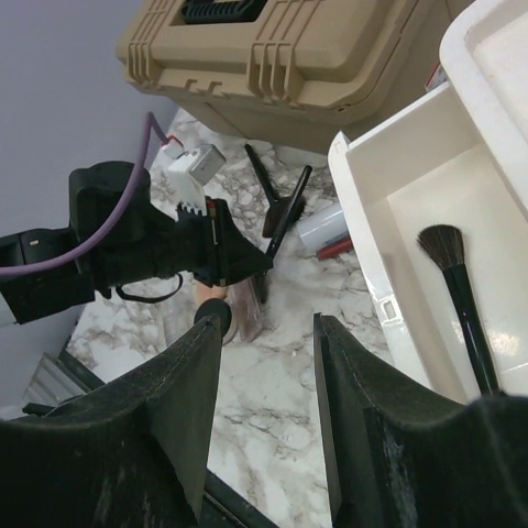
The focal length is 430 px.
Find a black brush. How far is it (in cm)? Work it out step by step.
Position in the image: (440, 241)
Edges: (434, 226), (494, 368)
Apparent size = √((494 - 434)² + (368 - 226)²) = 154 px
Actual size ≈ 9.7 cm
Depth = focal length · actual size / apparent size = 430 · 9.7 / 154 = 27.1 cm
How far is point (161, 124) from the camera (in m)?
0.910
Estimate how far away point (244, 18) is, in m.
0.442
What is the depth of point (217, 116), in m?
0.657
